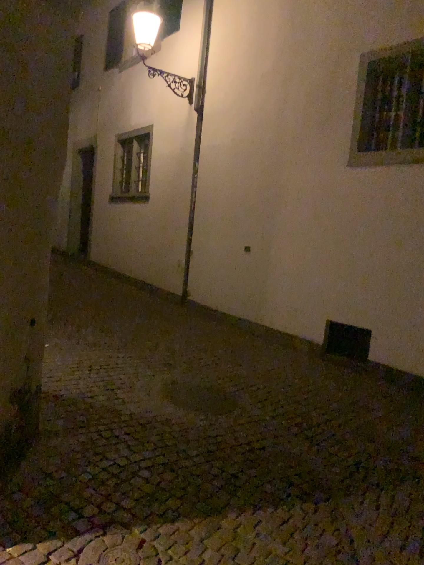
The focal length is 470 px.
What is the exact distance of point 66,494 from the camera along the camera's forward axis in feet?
8.73

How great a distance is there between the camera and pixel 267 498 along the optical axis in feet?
9.47

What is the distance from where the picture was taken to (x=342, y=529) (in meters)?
2.68

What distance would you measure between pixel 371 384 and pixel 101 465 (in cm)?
307

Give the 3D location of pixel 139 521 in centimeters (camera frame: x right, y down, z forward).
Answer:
(-39, 131, 253)

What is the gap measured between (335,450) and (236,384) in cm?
141

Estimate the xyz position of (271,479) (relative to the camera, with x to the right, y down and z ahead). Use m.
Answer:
(0.40, 1.34, 3.12)

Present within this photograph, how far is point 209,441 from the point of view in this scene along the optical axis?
3.53 metres

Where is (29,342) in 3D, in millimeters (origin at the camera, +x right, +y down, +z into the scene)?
(-1156, 417, 2980)

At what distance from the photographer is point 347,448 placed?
12.0ft

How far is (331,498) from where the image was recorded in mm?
2975

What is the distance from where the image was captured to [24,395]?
3027 millimetres

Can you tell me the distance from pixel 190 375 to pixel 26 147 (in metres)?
2.93

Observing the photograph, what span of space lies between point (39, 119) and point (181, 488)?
2377 mm

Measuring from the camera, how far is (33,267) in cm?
292

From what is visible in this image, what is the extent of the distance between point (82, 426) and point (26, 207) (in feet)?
5.50

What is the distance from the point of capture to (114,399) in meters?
4.06
